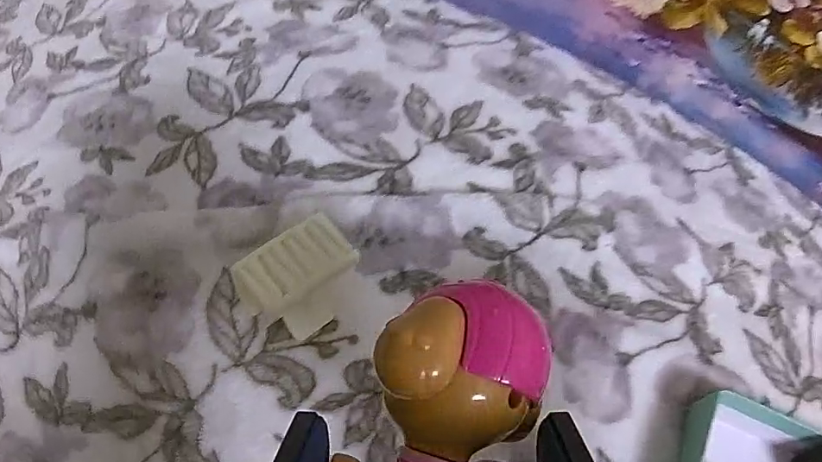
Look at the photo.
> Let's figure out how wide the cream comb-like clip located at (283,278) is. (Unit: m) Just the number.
0.051
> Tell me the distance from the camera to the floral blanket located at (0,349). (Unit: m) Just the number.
0.213
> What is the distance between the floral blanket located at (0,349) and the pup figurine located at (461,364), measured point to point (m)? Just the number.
0.260
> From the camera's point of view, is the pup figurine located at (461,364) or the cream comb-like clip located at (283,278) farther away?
cream comb-like clip
